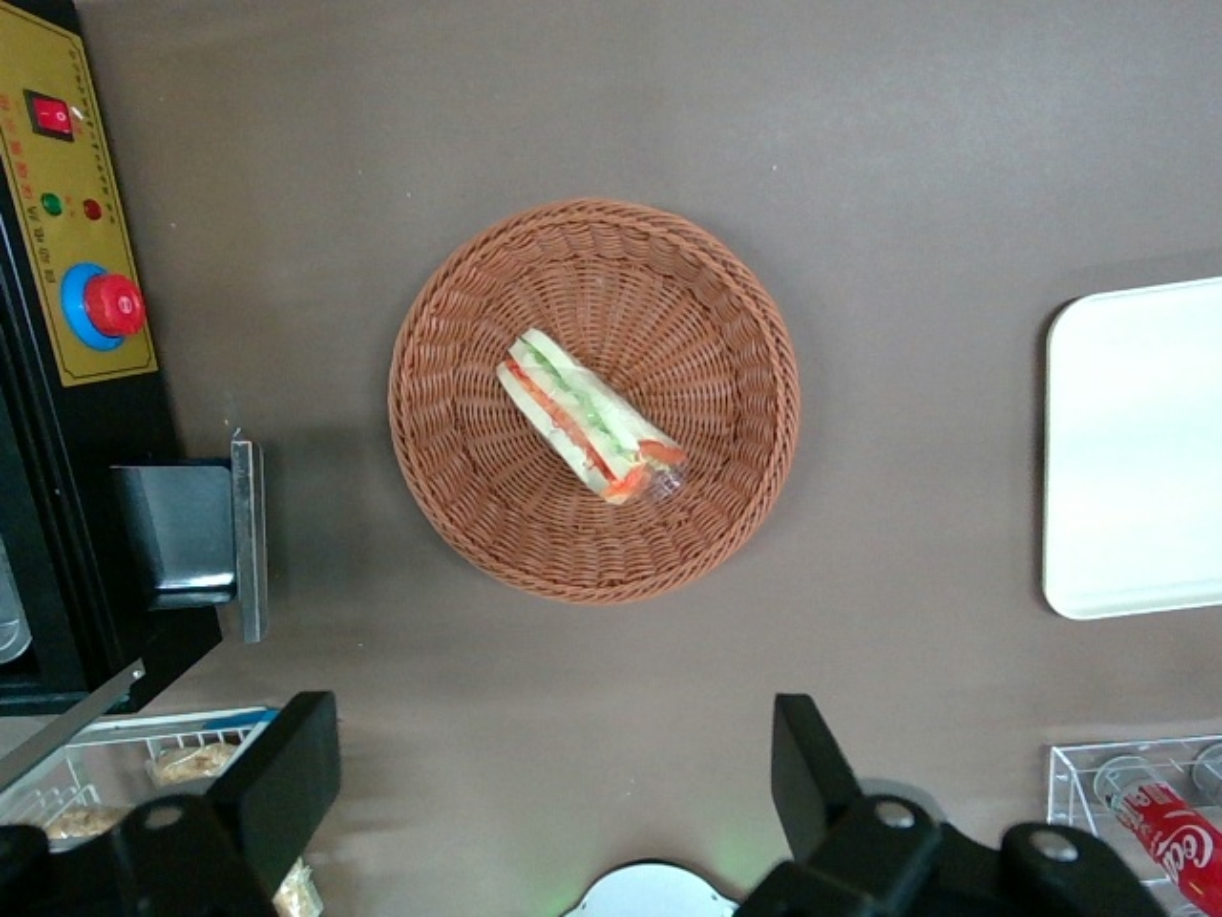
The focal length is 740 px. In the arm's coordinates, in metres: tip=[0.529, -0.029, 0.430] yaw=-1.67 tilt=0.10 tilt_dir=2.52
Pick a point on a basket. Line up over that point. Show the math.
Basket: at (737, 363)
Spot straight below the gripper: (618, 424)
Error right in the image: about 0.086 m
Error up in the image: about 0.029 m
Image right, in the arm's axes = (cos(yaw), sin(yaw)) = (cos(-1.67), sin(-1.67)) = (-0.099, -0.995)
Image up, in the arm's axes = (-sin(yaw), cos(yaw)) = (0.995, -0.099)
Move = error right * image right + error up * image up = 0.086 * (-0.099, -0.995) + 0.029 * (0.995, -0.099) = (0.020, -0.088) m
Goal = tip + move = (0.529, -0.029) + (0.020, -0.088) = (0.549, -0.117) m
Length of the move = sqrt(0.020^2 + (-0.088)^2) = 0.090 m
Lined up to begin with (within 0.02 m)? 0.090 >= 0.02, so no
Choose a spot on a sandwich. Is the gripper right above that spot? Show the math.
Sandwich: at (585, 415)
Spot straight below the gripper: (618, 424)
Error right in the image: about -0.022 m
Error up in the image: about 0.005 m
Image right, in the arm's axes = (cos(yaw), sin(yaw)) = (cos(-1.67), sin(-1.67)) = (-0.099, -0.995)
Image up, in the arm's axes = (-sin(yaw), cos(yaw)) = (0.995, -0.099)
Move = error right * image right + error up * image up = -0.022 * (-0.099, -0.995) + 0.005 * (0.995, -0.099) = (0.007, 0.021) m
Goal = tip + move = (0.529, -0.029) + (0.007, 0.021) = (0.536, -0.008) m
Length of the move = sqrt(0.007^2 + 0.021^2) = 0.022 m
Lined up (within 0.02 m)? 0.022 >= 0.02, so no
